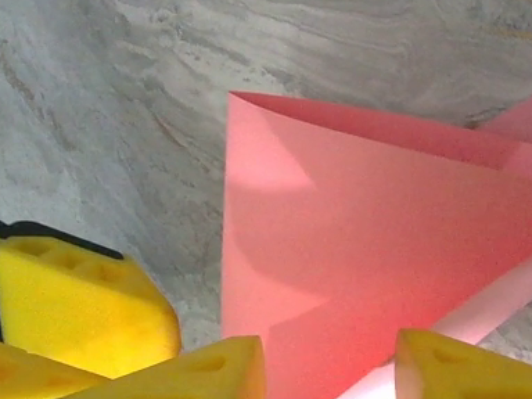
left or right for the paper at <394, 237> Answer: Right
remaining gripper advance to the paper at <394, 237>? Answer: About 28 mm
